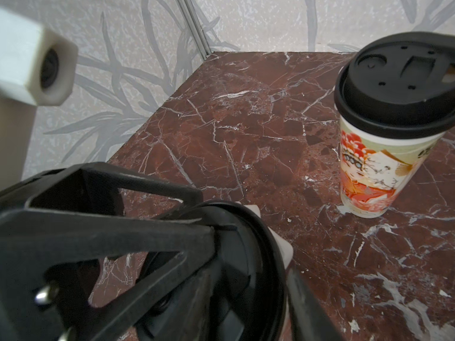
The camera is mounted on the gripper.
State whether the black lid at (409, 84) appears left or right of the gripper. Easy: right.
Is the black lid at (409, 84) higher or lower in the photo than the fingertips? The black lid at (409, 84) is higher in the photo.
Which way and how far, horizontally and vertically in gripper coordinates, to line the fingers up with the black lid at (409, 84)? You'd move 0.107 meters right and 0.073 meters up.
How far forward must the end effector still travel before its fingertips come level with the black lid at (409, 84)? I'd say 0.080 meters.
